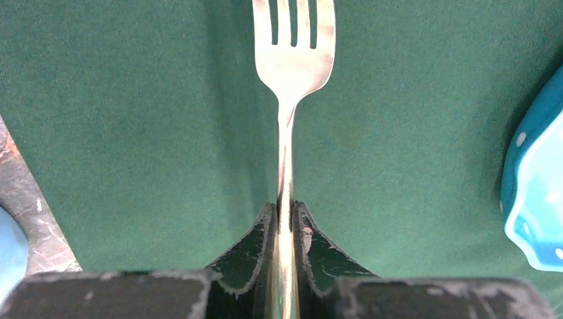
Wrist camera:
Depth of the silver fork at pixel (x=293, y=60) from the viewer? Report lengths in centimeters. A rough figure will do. About 11 centimeters.
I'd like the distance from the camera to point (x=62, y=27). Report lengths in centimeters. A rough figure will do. About 12 centimeters.
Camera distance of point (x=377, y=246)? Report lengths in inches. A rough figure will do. About 8 inches.
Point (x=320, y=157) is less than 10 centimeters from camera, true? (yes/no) No.
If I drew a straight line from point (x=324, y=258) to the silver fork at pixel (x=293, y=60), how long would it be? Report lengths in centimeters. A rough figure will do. About 6 centimeters.
